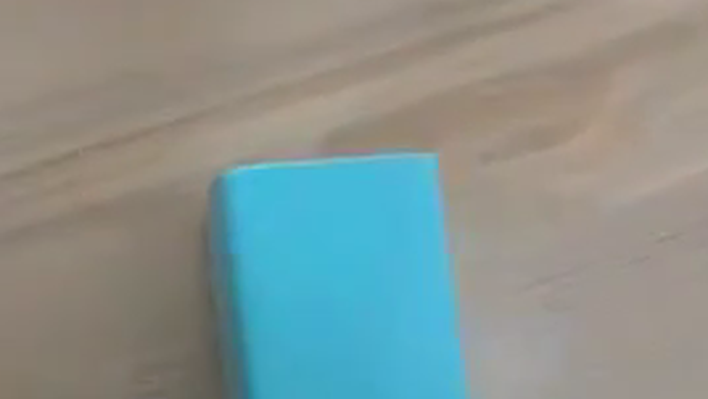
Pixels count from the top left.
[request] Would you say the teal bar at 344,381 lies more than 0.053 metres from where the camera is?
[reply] yes
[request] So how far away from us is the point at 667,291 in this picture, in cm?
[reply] 15.0 centimetres
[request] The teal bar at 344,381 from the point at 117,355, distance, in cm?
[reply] 3.7 centimetres
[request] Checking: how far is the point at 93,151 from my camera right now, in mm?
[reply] 130 millimetres
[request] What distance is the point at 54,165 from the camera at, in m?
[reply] 0.128 metres
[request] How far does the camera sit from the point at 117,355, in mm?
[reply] 125 millimetres
